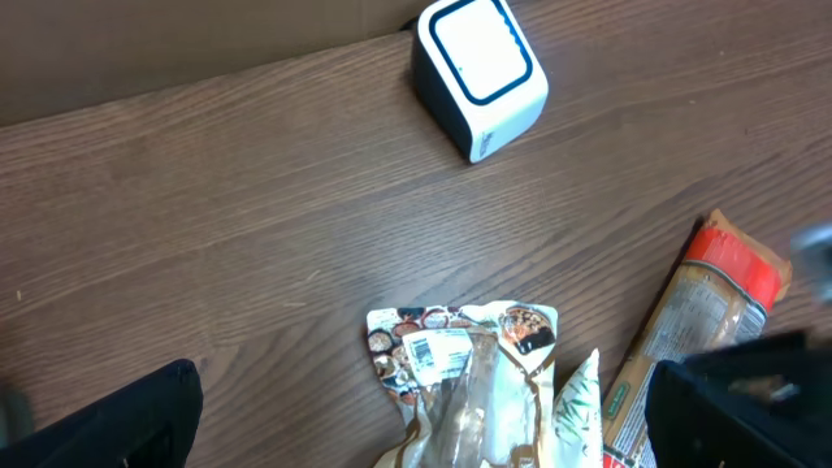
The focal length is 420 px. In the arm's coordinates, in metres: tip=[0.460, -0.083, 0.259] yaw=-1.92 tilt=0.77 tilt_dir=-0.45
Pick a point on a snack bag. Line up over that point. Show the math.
Snack bag: at (464, 377)
Going straight down, the gripper lands at: (383, 374)
Error right in the image ≈ 0.058 m
Error up in the image ≈ -0.002 m
Image right, in the arm's axes = (cos(yaw), sin(yaw)) = (cos(-1.92), sin(-1.92)) = (-0.342, -0.940)
Image up, in the arm's axes = (-sin(yaw), cos(yaw)) = (0.940, -0.342)
Move = error right × image right + error up × image up = 0.058 × (-0.342, -0.940) + (-0.002) × (0.940, -0.342) = (-0.022, -0.054) m
Target = tip + move = (0.460, -0.083) + (-0.022, -0.054) = (0.438, -0.137) m
Distance to move = √((-0.022)² + (-0.054)²) = 0.058 m
Lined up before moving (within 0.02 m)? 0.058 ≥ 0.02, so no
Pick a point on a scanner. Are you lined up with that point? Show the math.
Scanner: at (480, 72)
Going straight down, the gripper lands at: (383, 374)
Error right in the image ≈ 0.070 m
Error up in the image ≈ 0.240 m
Image right, in the arm's axes = (cos(yaw), sin(yaw)) = (cos(-1.92), sin(-1.92)) = (-0.342, -0.940)
Image up, in the arm's axes = (-sin(yaw), cos(yaw)) = (0.940, -0.342)
Move = error right × image right + error up × image up = 0.070 × (-0.342, -0.940) + 0.240 × (0.940, -0.342) = (0.202, -0.148) m
Target = tip + move = (0.460, -0.083) + (0.202, -0.148) = (0.662, -0.231) m
Distance to move = √(0.202² + (-0.148)²) = 0.250 m
Lined up (within 0.02 m)? 0.250 ≥ 0.02, so no
